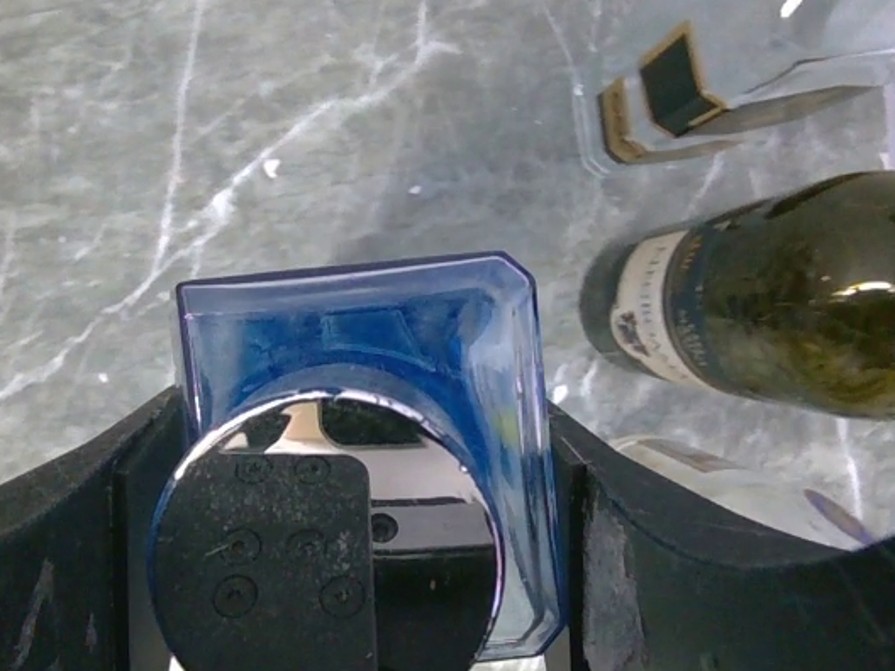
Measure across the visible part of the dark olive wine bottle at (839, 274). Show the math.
Actual span ≈ 7.0 cm
Opposite edges: (839, 177), (839, 414)
Span in the image = 414 - 177 = 237 px
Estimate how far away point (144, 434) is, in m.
0.117
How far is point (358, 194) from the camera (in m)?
0.390
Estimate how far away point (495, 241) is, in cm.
39.4
